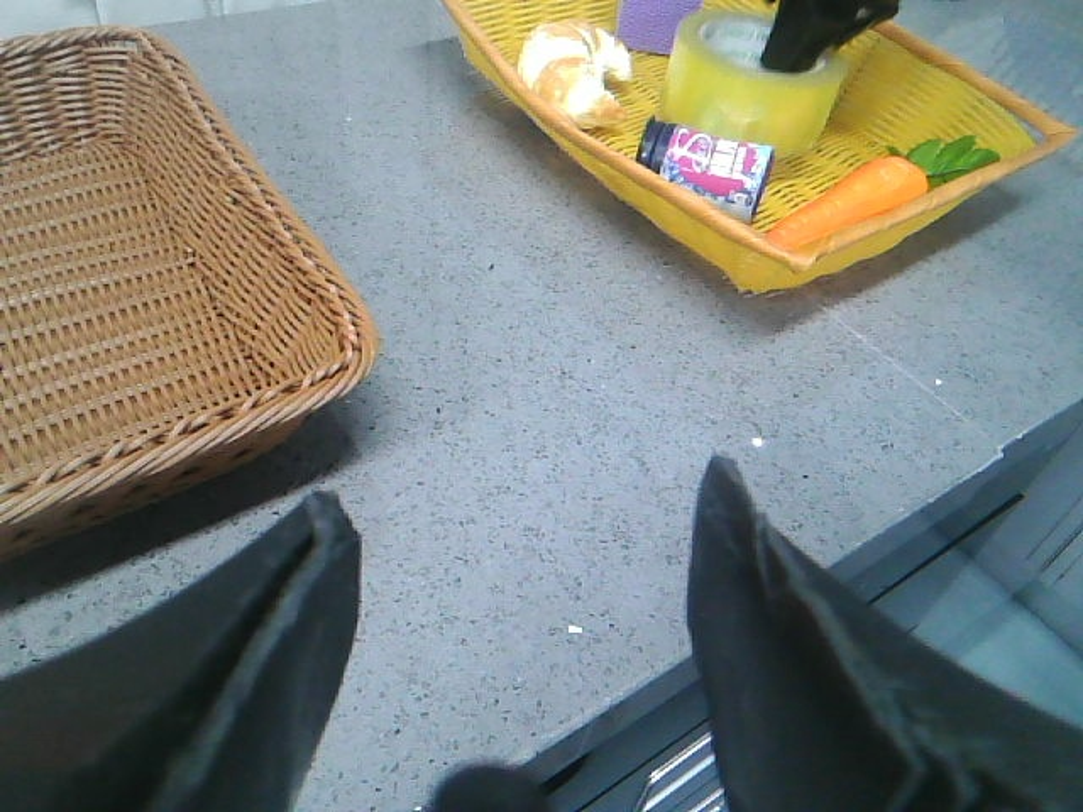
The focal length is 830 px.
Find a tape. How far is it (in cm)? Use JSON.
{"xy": [745, 93], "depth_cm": 50.5}
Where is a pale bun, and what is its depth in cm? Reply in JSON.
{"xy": [576, 70], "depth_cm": 55.6}
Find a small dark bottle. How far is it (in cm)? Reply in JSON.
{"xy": [703, 161], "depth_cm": 49.2}
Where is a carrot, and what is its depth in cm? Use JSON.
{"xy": [855, 202], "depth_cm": 49.1}
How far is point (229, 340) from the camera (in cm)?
40.2
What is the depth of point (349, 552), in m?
0.105
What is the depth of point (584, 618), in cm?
32.9
